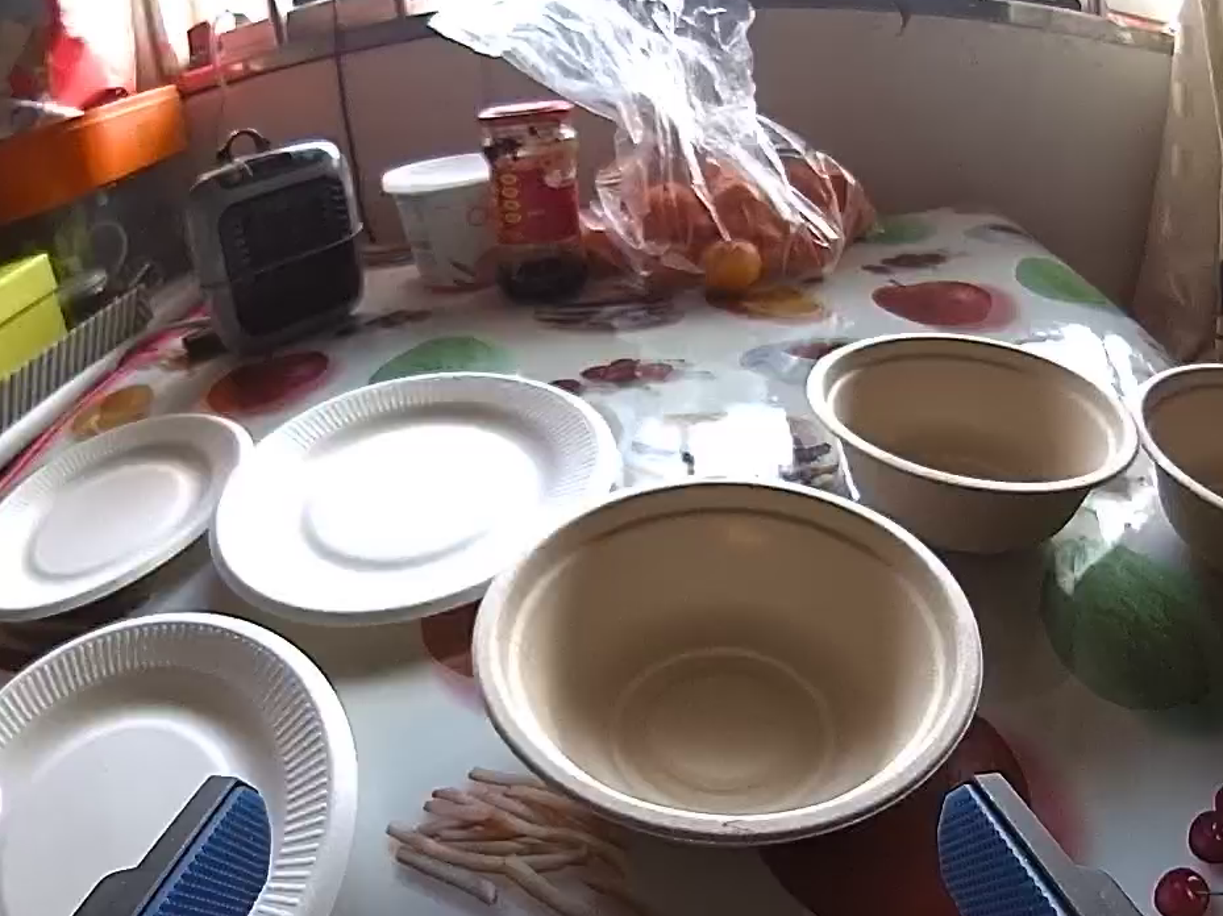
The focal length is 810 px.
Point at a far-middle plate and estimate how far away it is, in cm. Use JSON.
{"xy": [391, 500], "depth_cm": 34.2}
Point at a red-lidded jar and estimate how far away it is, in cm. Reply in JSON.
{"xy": [531, 144], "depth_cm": 47.4}
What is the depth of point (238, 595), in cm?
31.0
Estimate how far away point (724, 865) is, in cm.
20.0
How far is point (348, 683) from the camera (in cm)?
26.5
